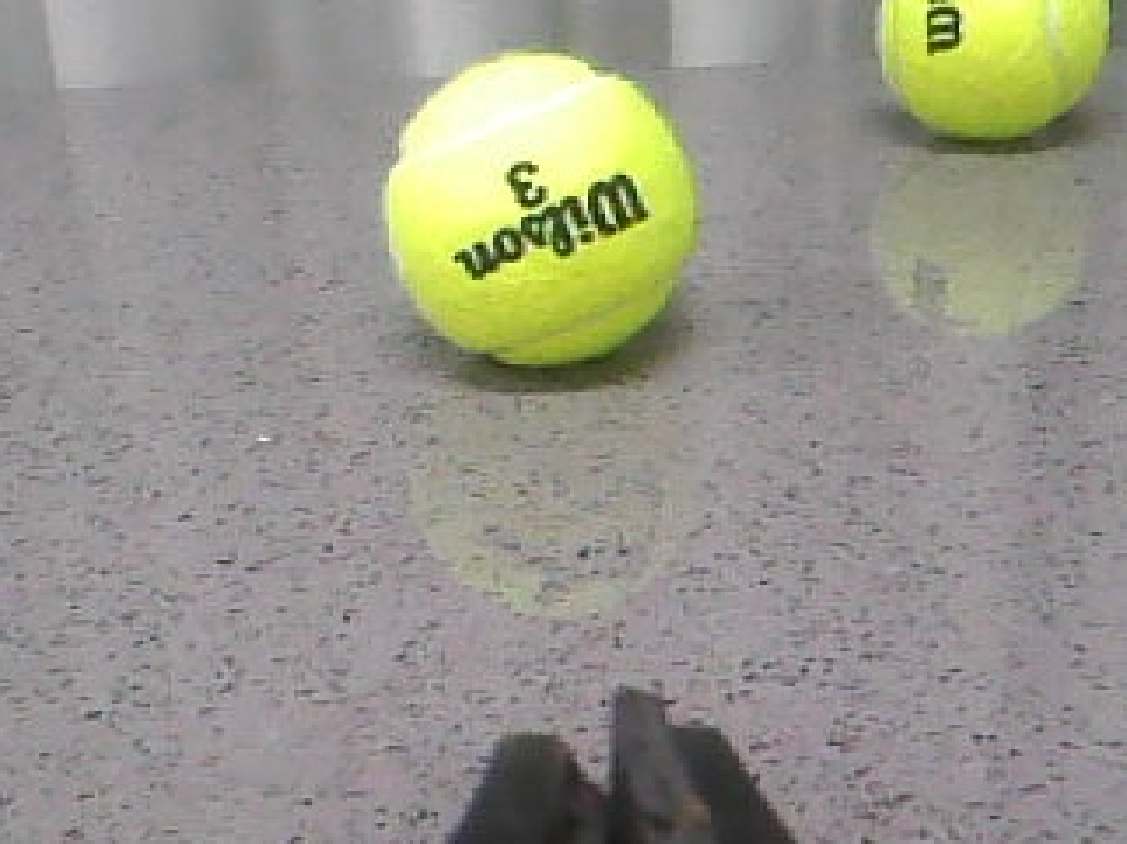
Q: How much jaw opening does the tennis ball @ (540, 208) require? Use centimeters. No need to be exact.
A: 7 cm.
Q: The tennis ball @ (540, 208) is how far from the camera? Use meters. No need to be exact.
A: 0.36 m.
